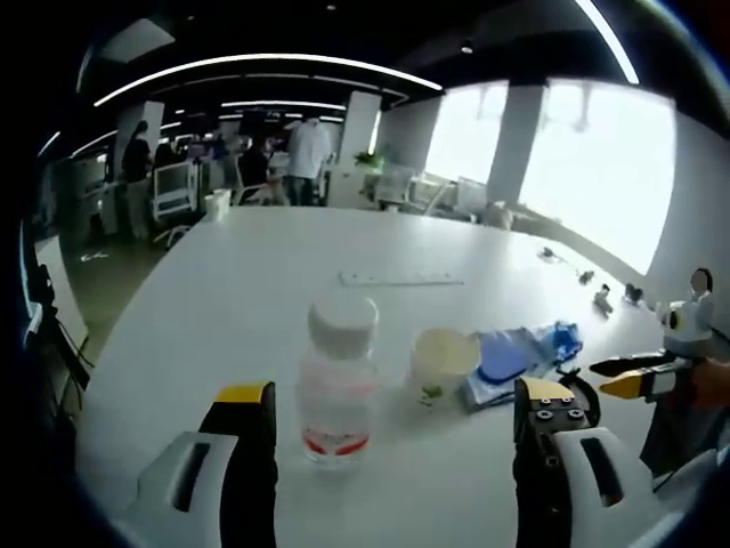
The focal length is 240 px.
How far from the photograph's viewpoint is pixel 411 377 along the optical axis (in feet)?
0.79

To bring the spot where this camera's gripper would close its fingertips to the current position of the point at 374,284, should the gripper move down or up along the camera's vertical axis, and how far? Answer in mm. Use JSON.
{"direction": "up", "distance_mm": 42}

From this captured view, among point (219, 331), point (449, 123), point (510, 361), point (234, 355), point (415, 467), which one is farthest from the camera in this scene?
point (449, 123)

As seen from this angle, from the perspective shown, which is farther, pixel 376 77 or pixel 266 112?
pixel 376 77

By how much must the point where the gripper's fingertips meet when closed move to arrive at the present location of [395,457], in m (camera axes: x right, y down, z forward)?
(0.010, 0.124, 0.069)

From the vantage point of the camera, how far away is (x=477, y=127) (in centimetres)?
297.4

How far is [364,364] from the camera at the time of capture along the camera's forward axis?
0.11m

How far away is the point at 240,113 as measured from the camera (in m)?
3.56

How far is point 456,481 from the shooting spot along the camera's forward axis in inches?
6.76

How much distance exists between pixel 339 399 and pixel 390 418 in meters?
0.16

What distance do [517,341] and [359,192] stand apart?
3.06 metres

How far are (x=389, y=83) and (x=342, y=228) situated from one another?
500.4 centimetres

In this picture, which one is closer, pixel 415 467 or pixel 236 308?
pixel 415 467

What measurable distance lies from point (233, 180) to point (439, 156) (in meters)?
3.40

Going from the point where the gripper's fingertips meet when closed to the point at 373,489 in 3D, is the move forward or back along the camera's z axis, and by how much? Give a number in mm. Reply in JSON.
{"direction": "forward", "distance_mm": 34}

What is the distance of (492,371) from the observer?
30.5 centimetres

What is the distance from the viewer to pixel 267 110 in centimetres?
222.9

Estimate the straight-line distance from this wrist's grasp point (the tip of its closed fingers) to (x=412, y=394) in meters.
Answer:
0.15

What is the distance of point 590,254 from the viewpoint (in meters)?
1.67

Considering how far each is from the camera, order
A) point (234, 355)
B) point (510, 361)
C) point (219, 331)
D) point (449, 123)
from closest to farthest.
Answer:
point (234, 355), point (219, 331), point (510, 361), point (449, 123)

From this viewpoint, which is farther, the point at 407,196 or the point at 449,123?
the point at 449,123

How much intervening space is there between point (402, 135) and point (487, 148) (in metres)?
2.84

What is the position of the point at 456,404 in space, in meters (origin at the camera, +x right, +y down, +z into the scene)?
(0.085, 0.153, 0.263)

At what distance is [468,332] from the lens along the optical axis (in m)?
0.40

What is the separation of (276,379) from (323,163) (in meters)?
2.59

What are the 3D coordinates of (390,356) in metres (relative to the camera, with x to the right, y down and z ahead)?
(0.004, 0.104, 0.319)

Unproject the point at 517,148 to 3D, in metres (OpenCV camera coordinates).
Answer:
(1.608, -1.631, 2.377)
